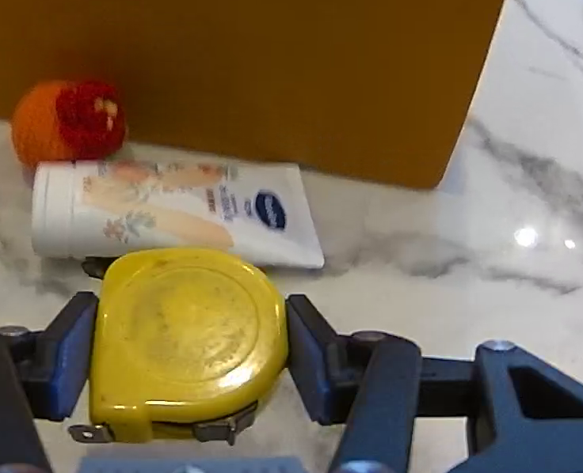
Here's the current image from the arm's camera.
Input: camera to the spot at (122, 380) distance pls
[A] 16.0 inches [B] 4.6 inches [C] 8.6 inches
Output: [B] 4.6 inches
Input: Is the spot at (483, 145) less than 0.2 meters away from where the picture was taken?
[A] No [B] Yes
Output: [A] No
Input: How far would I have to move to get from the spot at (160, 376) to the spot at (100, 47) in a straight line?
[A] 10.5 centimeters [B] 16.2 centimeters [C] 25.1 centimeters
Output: [B] 16.2 centimeters
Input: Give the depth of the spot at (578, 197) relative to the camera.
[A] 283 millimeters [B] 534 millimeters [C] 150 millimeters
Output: [A] 283 millimeters
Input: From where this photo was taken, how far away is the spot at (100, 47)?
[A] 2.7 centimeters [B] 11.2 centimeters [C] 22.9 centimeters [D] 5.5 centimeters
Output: [C] 22.9 centimeters
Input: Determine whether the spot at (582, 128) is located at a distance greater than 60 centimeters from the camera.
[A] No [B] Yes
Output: [A] No
